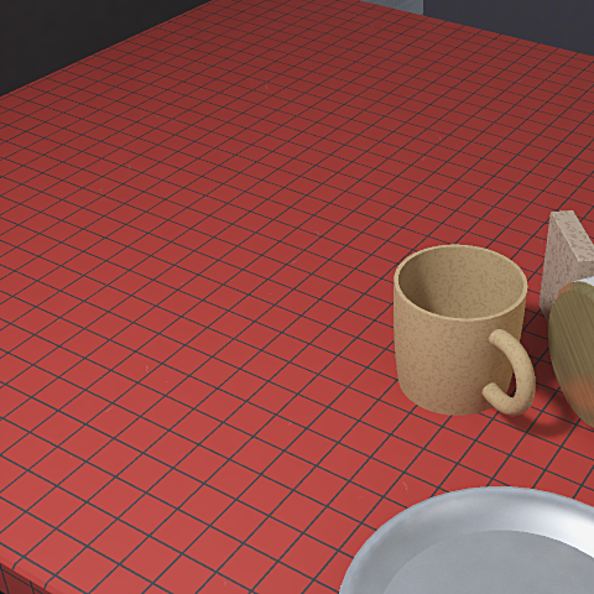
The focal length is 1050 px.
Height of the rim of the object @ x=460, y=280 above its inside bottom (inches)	2.5
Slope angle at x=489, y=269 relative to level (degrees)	89
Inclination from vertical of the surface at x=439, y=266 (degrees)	1
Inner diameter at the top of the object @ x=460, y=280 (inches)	2.7
